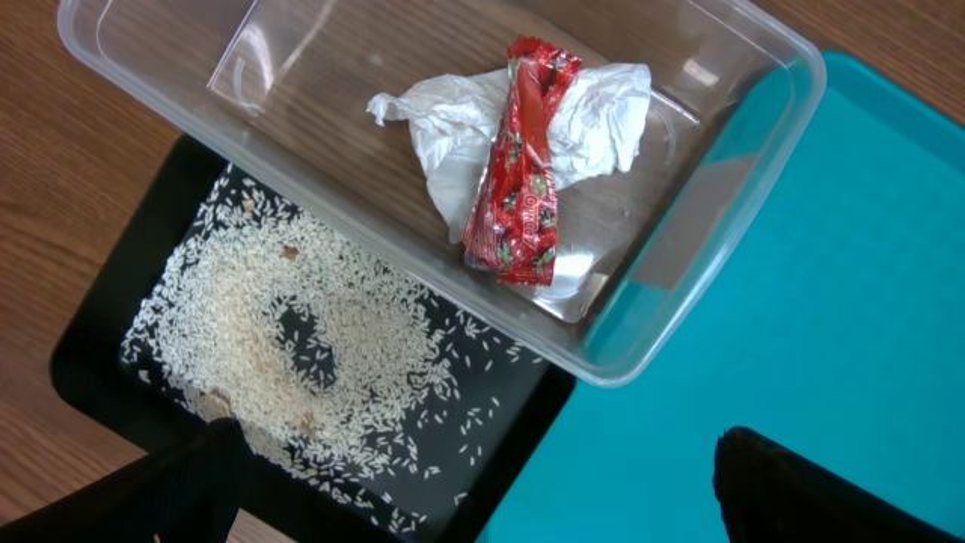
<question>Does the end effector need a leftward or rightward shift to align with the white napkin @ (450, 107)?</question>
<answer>To reach the white napkin @ (450, 107), the hand has to go left.</answer>
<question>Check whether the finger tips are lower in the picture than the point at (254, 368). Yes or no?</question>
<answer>Yes.</answer>
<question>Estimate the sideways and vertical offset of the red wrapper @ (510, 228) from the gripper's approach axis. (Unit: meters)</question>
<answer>Aligning the claw with the red wrapper @ (510, 228) in the gripper's own frame takes 0.014 meters right and 0.024 meters down.</answer>
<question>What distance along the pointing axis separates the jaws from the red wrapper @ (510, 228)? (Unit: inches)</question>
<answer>Along where the gripper points, the separation between its tips and the red wrapper @ (510, 228) is 7.1 inches.</answer>
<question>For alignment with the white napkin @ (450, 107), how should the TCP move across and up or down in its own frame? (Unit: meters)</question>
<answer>In the tool frame, pointing the fingers straight at the white napkin @ (450, 107) calls for a shift of 0.018 meters left and 0.037 meters up.</answer>
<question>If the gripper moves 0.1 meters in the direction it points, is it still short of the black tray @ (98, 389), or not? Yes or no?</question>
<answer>yes</answer>
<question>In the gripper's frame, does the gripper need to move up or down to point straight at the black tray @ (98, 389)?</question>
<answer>To aim directly at the black tray @ (98, 389), the end effector must shift, in its own frame, down.</answer>
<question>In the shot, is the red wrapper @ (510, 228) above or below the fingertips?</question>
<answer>The red wrapper @ (510, 228) appears above the fingertips in the shot.</answer>
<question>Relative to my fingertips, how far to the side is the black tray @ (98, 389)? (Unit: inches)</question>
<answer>Measured sideways from the fingers, the position of the black tray @ (98, 389) is 9.5 inches left.</answer>
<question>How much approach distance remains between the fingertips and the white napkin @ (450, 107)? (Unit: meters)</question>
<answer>The along-axis distance from the fingertips to the white napkin @ (450, 107) works out to 0.201 meters.</answer>
